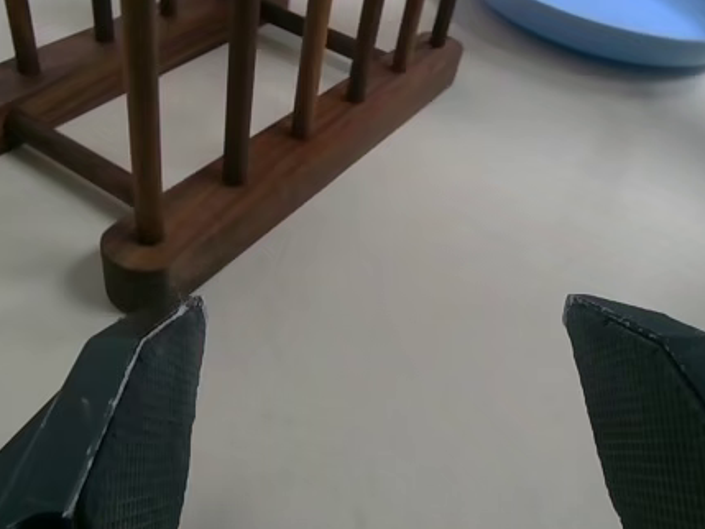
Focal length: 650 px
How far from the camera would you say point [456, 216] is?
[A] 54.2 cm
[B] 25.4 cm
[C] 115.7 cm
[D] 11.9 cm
B

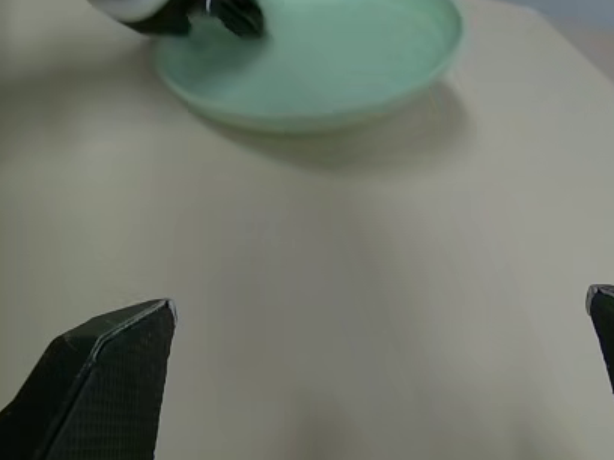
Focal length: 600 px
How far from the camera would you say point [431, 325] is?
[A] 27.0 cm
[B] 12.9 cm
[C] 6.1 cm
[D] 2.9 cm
A

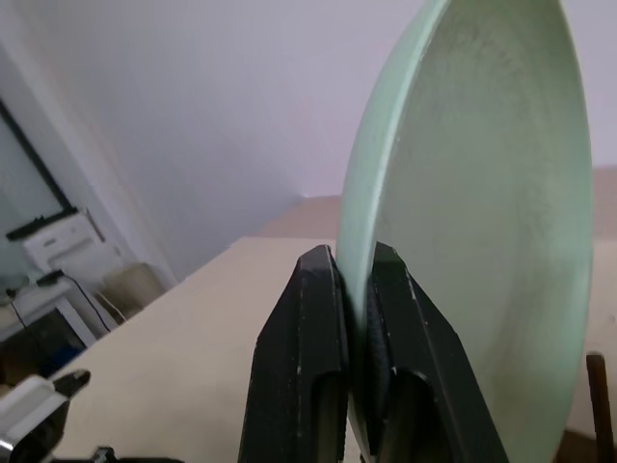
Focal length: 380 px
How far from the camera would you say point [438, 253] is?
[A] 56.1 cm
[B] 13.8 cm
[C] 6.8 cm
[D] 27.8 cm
B

